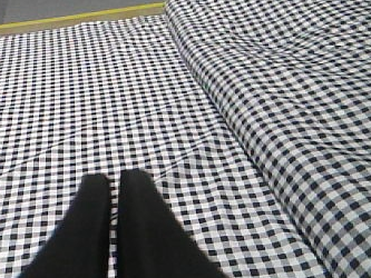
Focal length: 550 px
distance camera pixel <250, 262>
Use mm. Approx. 723 mm
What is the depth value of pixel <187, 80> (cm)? Approx. 114.5 cm
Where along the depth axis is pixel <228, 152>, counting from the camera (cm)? Approx. 92.1 cm
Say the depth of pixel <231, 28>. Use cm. Approx. 122.9 cm
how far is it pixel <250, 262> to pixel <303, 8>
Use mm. Approx. 699 mm
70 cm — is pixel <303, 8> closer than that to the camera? No
